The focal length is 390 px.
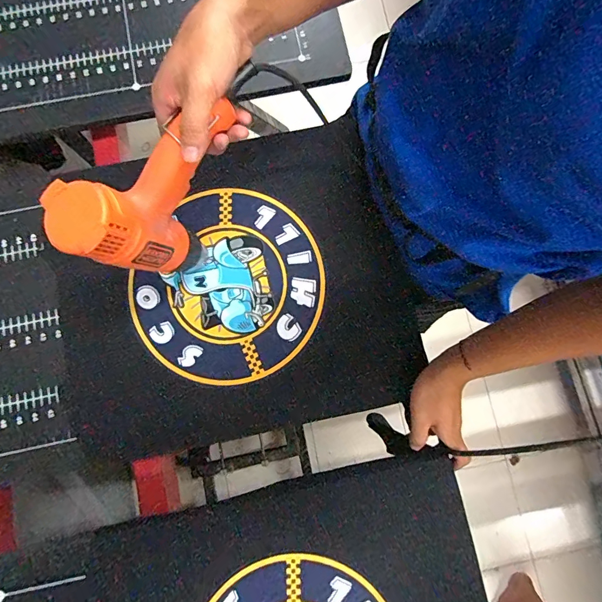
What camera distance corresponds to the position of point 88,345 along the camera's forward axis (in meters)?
0.525

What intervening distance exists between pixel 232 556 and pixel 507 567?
4.271 feet

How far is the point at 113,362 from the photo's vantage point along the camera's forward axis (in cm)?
52.3

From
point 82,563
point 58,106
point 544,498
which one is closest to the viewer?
point 82,563

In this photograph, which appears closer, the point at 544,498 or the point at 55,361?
the point at 55,361

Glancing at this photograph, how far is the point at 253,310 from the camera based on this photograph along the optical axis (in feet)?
1.747

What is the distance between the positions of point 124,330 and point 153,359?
57 millimetres

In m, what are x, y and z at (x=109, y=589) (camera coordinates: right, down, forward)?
(-0.231, 0.347, 0.490)

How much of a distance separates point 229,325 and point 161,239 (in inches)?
7.05

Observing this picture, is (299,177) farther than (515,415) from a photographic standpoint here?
No

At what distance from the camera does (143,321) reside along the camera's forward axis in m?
0.531

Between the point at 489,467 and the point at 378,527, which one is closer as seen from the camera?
the point at 378,527

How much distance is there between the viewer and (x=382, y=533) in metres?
0.514

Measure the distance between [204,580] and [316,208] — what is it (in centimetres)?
48.9

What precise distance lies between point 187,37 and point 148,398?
1.360 feet

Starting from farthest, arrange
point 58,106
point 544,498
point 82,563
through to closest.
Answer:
point 544,498, point 58,106, point 82,563

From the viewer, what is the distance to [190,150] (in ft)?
1.043

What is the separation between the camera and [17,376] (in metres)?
0.518

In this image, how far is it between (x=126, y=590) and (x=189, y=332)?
31.4cm

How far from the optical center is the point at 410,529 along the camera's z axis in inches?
20.09

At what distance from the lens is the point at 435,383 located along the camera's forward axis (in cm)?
48.0

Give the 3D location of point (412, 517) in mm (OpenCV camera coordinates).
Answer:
(141, 271, 512)

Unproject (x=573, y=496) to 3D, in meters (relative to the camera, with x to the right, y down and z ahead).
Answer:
(0.886, 0.631, 1.325)
